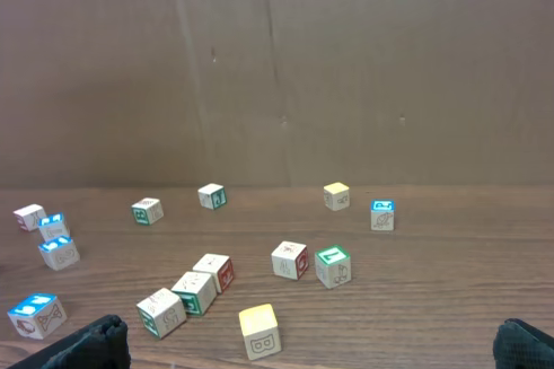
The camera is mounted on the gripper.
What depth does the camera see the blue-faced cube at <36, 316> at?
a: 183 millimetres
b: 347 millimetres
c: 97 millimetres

b

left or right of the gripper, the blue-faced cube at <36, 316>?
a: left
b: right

a

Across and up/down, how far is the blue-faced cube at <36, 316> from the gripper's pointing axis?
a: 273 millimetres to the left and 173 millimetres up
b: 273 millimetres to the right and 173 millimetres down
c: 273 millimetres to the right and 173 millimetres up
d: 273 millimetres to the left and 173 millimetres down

d

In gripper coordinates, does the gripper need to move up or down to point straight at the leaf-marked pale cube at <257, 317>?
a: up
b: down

b

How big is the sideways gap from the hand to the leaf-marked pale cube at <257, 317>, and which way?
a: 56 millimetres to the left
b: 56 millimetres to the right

a

